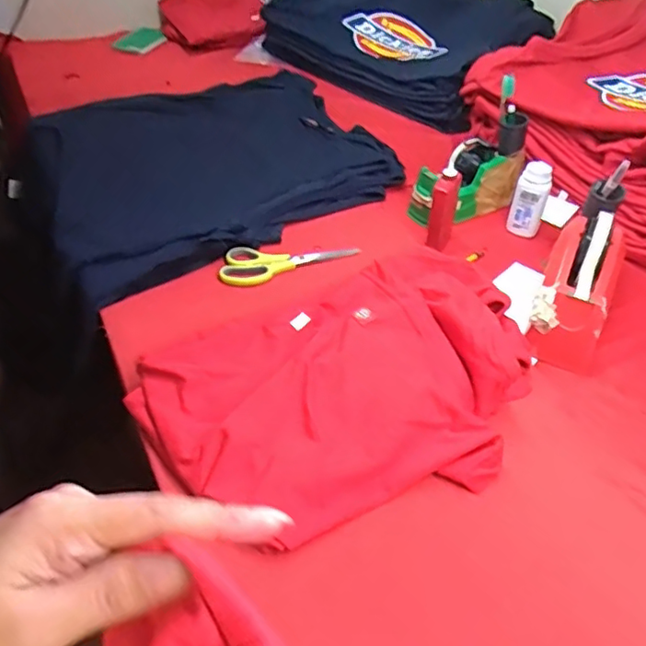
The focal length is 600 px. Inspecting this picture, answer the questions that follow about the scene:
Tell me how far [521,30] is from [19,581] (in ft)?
4.177

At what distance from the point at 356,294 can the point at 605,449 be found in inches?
12.14

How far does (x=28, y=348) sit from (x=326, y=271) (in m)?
0.522

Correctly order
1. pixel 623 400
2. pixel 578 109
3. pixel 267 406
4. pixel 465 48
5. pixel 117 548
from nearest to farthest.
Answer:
pixel 117 548 < pixel 267 406 < pixel 623 400 < pixel 578 109 < pixel 465 48

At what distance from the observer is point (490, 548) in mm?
525

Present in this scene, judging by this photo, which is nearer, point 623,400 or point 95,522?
point 95,522

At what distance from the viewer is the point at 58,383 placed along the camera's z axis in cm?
102.9

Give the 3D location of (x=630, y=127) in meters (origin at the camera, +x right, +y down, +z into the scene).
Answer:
(0.424, -0.270, 0.821)

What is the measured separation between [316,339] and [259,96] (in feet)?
2.167

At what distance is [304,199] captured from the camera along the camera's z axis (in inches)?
34.59

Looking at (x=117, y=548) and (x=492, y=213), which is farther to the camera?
(x=492, y=213)

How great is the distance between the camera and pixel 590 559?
522mm

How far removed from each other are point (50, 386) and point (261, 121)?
0.585m

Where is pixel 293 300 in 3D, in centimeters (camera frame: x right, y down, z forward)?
(-3.5, -2.7, 70.2)

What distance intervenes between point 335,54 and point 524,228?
1.988 feet

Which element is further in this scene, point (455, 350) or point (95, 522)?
point (455, 350)

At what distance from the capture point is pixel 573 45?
0.935 metres

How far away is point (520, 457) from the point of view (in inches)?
22.50

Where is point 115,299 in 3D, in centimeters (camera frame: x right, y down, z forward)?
(-25.3, -2.9, 72.5)

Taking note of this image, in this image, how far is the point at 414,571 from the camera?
512 mm

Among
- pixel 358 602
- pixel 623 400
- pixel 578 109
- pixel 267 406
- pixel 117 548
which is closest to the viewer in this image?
pixel 117 548

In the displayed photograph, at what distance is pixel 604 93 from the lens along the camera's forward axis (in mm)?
882

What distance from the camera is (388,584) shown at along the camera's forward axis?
0.505m
